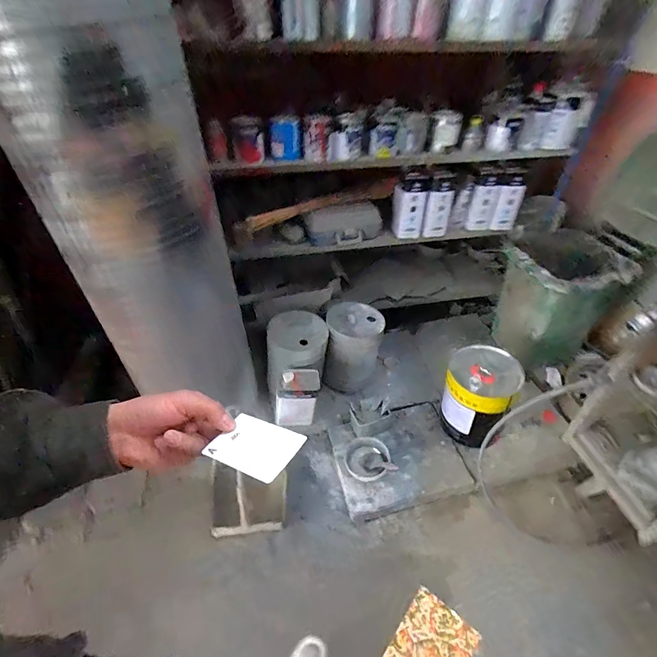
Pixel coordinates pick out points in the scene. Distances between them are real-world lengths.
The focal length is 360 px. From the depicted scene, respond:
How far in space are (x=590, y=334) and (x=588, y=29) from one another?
1.11 meters

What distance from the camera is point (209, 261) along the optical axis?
1124 mm

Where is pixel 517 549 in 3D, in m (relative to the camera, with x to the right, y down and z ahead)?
(0.655, 0.765, 1.255)

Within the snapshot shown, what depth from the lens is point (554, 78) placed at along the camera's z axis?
4.290ft

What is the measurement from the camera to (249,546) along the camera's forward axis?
4.194 ft

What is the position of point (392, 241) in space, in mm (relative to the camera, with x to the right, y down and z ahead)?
(294, -398, 1662)

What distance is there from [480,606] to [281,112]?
1777 millimetres

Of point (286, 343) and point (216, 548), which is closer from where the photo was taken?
point (216, 548)

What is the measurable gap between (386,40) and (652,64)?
94.9 cm

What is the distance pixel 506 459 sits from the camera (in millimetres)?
1424

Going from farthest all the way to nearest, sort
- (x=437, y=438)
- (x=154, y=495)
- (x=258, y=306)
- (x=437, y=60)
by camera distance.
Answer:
1. (x=258, y=306)
2. (x=437, y=438)
3. (x=154, y=495)
4. (x=437, y=60)

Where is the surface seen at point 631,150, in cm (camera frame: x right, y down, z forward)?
(118.9, -69.8, 142.6)

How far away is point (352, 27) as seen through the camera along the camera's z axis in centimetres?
107.9

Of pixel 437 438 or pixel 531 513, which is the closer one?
pixel 531 513

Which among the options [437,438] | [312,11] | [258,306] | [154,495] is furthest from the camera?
[258,306]

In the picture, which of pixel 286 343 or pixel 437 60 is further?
pixel 286 343

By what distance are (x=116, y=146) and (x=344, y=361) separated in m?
1.19

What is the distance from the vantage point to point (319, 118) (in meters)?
1.22

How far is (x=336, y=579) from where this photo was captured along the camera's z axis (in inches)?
49.11

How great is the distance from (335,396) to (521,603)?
1.04 metres

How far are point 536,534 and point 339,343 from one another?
101.2 centimetres

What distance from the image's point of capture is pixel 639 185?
145.3 centimetres

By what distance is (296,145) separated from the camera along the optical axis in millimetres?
1261
